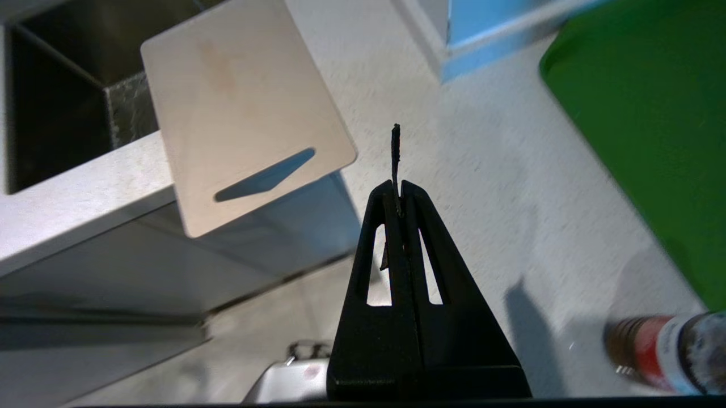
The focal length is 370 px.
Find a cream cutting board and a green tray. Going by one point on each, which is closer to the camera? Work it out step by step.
Cream cutting board: at (248, 117), depth ≈ 54.7 cm
Green tray: at (633, 63), depth ≈ 46.4 cm
Depths: 46.4 < 54.7
Closer to the camera: green tray
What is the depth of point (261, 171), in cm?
51.5
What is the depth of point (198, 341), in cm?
126.8
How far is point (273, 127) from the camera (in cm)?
53.4
